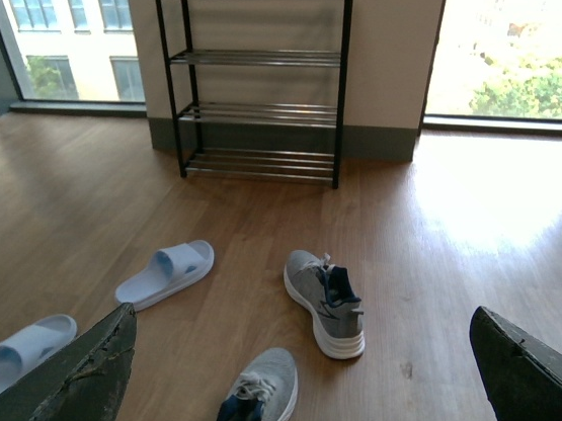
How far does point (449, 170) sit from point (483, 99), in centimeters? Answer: About 61.9 centimeters.
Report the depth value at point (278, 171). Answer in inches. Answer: About 54.3 inches.
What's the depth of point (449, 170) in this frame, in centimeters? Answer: About 142.7 centimeters.
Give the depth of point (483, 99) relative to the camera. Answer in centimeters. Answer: About 182.6 centimeters.
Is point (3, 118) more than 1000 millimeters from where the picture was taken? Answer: Yes.
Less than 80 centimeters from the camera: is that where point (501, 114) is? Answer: No.
